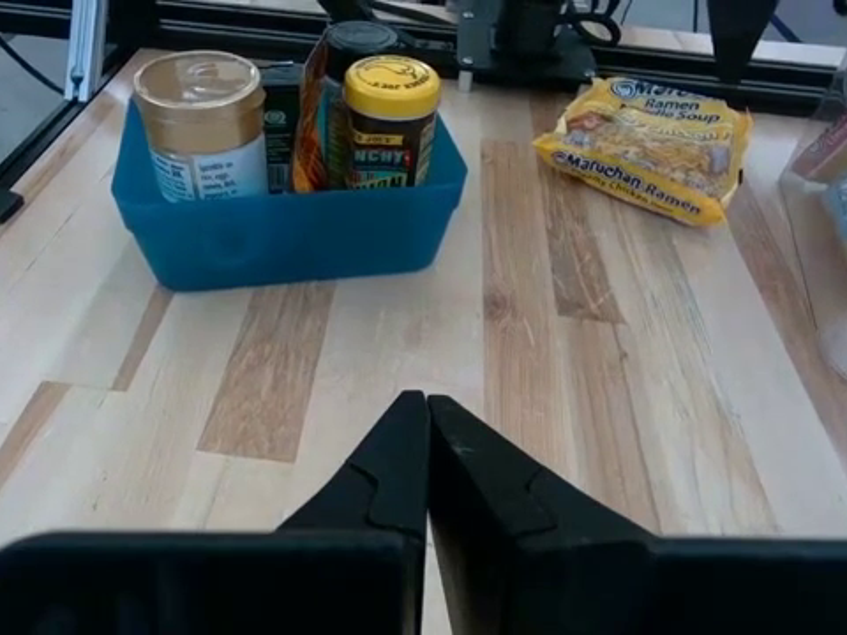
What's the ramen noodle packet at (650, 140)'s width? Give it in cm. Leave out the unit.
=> 12.6
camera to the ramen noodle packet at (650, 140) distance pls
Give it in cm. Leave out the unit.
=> 39.2
